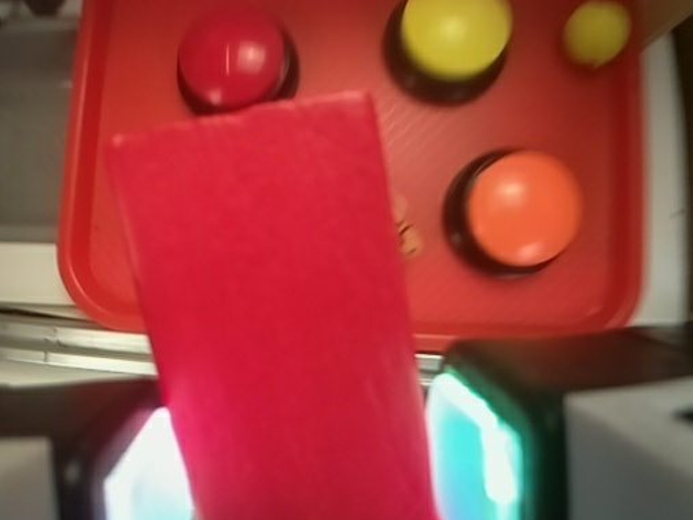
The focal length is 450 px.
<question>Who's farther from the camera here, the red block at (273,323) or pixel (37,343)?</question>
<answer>Pixel (37,343)</answer>
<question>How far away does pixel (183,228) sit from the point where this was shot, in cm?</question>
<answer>About 5.9cm</answer>
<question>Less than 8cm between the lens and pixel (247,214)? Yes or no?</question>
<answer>Yes</answer>
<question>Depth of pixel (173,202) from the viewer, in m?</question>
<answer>About 0.059m</answer>
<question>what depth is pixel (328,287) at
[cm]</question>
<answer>About 6.2cm</answer>
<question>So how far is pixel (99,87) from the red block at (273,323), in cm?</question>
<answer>About 32.3cm</answer>
